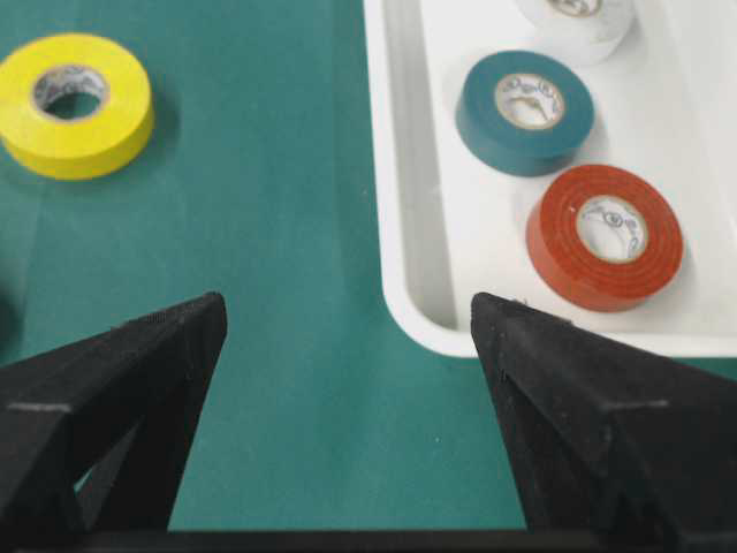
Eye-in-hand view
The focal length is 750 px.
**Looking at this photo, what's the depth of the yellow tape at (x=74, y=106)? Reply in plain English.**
The camera sees the yellow tape at (x=74, y=106) at a depth of 37.2 centimetres.

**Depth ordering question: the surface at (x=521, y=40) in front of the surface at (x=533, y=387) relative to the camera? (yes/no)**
no

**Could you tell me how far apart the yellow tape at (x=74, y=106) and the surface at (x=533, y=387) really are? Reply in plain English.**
Straight-line distance, the yellow tape at (x=74, y=106) to the surface at (x=533, y=387): 32.5 centimetres.

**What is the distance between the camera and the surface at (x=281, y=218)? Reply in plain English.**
In camera coordinates, the surface at (x=281, y=218) has a depth of 36.1 centimetres.

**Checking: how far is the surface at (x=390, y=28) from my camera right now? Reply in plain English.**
The surface at (x=390, y=28) appears at a camera distance of 38.5 centimetres.

